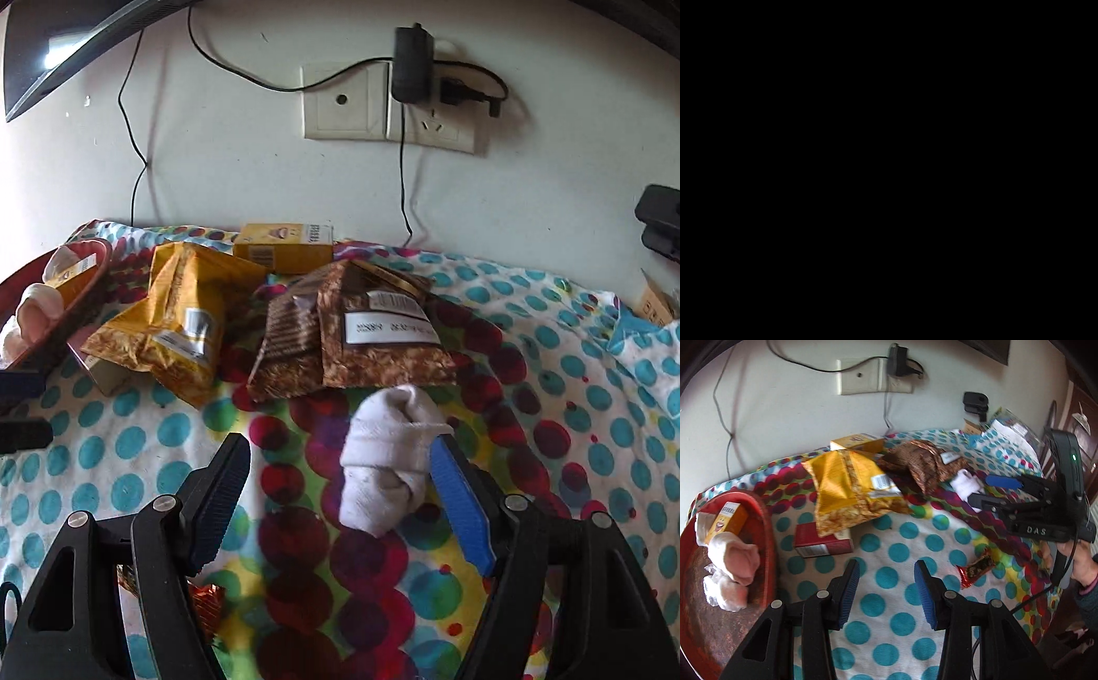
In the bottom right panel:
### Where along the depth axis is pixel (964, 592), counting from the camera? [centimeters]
15.1

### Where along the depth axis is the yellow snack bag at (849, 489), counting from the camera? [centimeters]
19.5

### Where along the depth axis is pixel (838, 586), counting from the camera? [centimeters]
8.3

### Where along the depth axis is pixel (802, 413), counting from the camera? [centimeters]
23.8

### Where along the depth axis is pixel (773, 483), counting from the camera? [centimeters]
23.2

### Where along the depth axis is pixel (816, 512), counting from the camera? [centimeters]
16.8

